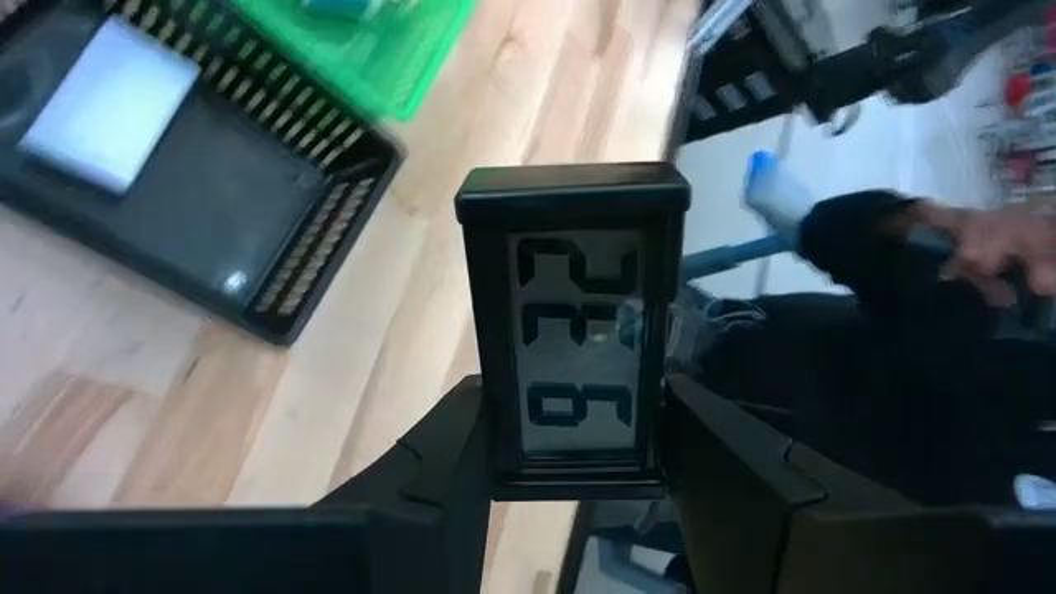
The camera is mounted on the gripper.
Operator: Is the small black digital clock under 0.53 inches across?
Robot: no
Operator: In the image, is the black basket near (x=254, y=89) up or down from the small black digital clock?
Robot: up
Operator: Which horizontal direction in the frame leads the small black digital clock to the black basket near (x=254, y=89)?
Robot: left
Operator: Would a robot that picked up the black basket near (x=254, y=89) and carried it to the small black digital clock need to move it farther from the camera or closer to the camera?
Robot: closer
